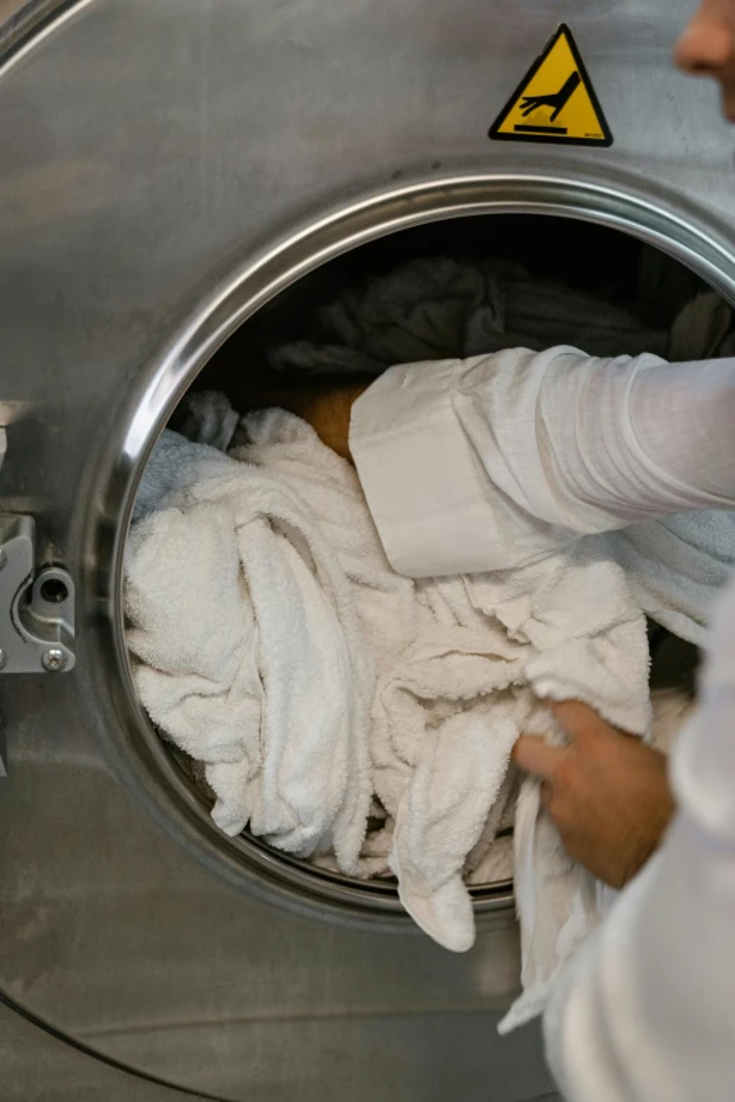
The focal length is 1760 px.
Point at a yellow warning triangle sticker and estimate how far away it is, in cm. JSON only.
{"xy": [555, 100], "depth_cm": 130.0}
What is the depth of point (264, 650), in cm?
145.5
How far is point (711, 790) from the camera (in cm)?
93.6
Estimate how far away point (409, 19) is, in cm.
125.4
